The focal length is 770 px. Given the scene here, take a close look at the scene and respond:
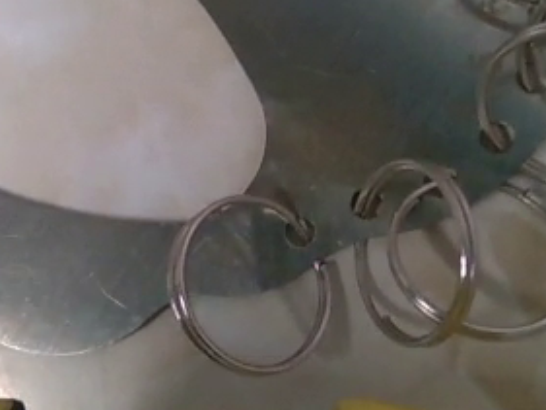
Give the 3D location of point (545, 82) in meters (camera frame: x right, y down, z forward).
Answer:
(0.035, -0.016, 0.104)

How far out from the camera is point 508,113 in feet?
0.34

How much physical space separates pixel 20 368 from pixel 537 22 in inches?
3.50

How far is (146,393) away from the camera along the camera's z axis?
11.0cm

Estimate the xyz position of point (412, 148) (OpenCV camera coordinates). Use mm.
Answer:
(19, -8, 107)

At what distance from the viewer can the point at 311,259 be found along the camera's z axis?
108mm

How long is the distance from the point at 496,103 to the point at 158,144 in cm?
4.8

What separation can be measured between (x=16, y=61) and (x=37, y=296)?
3.8 cm

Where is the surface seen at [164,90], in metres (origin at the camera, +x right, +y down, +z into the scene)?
(-0.017, -0.018, 0.115)

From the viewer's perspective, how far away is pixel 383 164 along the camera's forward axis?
10.7 cm

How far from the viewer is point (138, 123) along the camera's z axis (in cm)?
11.5

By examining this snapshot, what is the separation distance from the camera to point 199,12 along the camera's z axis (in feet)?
0.38

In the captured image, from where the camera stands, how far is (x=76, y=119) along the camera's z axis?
0.384 feet

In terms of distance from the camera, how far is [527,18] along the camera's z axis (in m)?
0.11

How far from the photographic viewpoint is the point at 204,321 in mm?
110

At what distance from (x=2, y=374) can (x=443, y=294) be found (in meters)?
0.07

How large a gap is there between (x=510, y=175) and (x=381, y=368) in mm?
30
